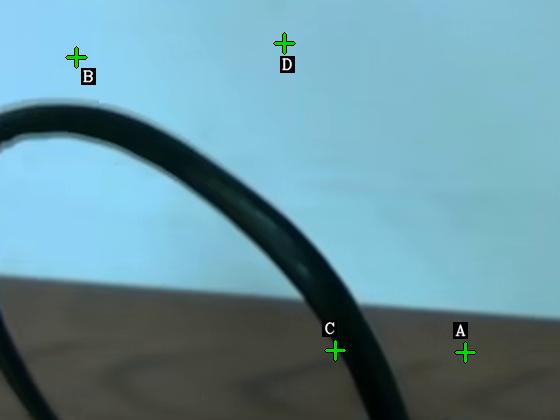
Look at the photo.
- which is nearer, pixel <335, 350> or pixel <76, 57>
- Pixel <76, 57>.
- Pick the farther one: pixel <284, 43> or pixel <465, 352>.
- Pixel <465, 352>.
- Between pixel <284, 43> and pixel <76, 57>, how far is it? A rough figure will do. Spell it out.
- Fifteen centimetres.
